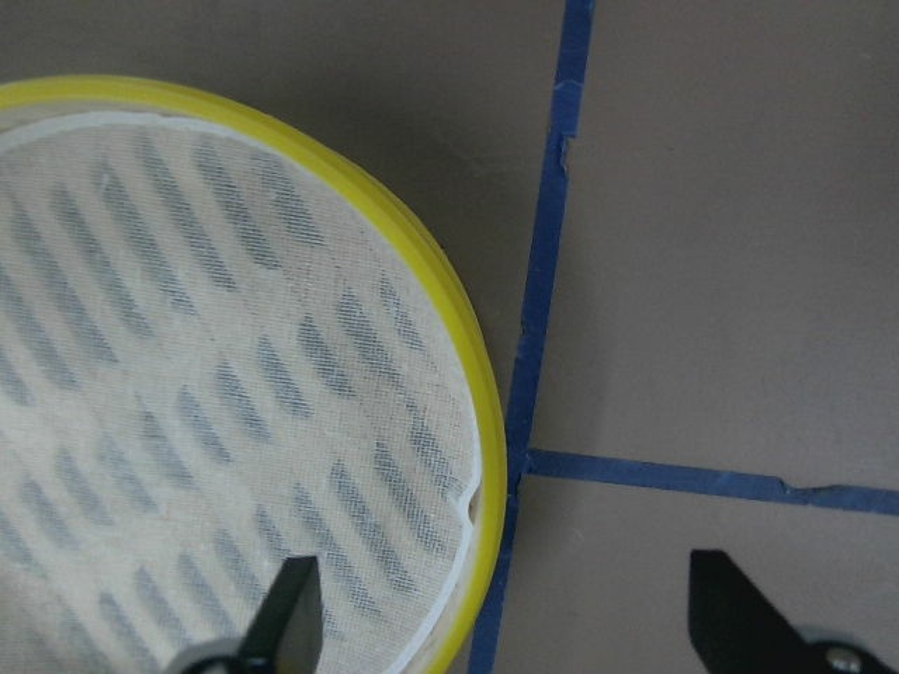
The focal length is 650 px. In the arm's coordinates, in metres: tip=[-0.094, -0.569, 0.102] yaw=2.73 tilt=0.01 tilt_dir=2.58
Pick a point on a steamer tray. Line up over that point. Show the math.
Steamer tray: at (423, 267)
Going straight down, the gripper lands at: (488, 501)
Offset right in the picture ≈ -0.018 m
Offset up in the picture ≈ 0.075 m
Picture right, in the arm's axes = (cos(yaw), sin(yaw)) = (cos(2.73), sin(2.73)) = (-0.916, 0.400)
Picture up, in the arm's axes = (-sin(yaw), cos(yaw)) = (-0.400, -0.916)
Move = offset right * picture right + offset up * picture up = -0.018 * (-0.916, 0.400) + 0.075 * (-0.400, -0.916) = (-0.014, -0.076) m
Target = tip + move = (-0.094, -0.569) + (-0.014, -0.076) = (-0.108, -0.645) m
Length of the move = sqrt((-0.014)^2 + (-0.076)^2) = 0.077 m
Lined up before moving (within 0.02 m)? 0.077 >= 0.02, so no
